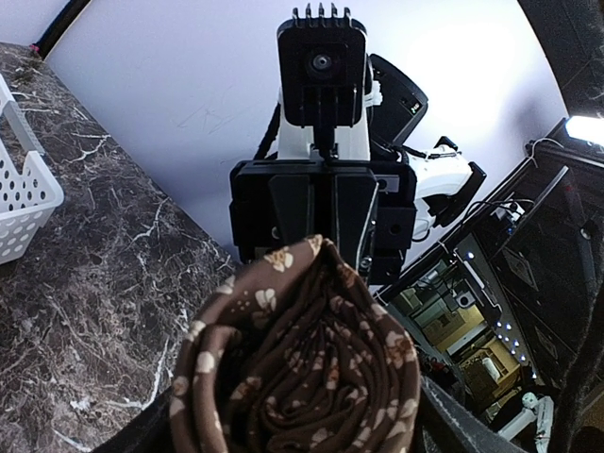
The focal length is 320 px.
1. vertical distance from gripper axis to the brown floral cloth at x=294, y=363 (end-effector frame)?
0.9 inches up
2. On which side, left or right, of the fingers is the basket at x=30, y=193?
left
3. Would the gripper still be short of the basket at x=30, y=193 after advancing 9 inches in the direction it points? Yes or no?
no
